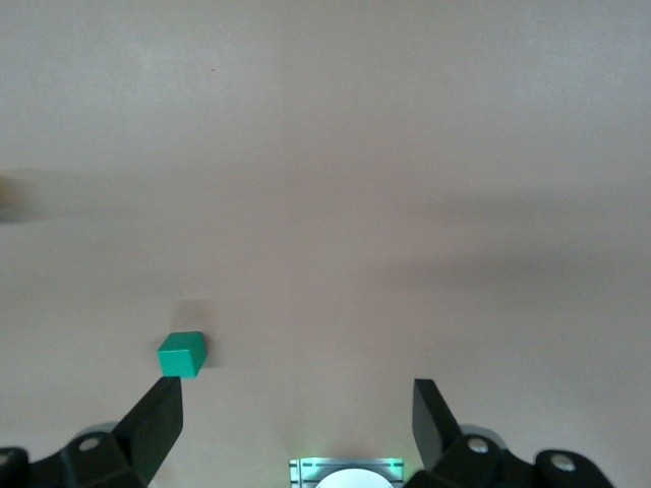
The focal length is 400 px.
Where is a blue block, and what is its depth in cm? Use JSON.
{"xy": [181, 353], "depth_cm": 56.2}
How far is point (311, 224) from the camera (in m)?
0.550
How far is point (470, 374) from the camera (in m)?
0.627
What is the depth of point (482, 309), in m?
0.590
